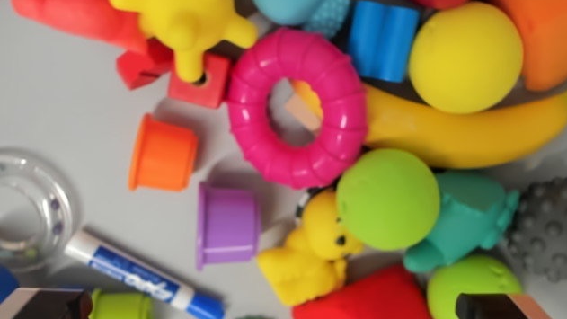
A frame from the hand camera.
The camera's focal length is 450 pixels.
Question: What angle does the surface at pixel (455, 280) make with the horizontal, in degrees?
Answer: 62

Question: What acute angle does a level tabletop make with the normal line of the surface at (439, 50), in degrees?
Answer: 53

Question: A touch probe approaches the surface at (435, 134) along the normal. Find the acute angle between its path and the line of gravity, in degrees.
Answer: 8

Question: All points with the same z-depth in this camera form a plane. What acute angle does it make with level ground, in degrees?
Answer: 15

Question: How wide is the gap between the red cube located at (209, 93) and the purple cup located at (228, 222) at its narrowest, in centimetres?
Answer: 5

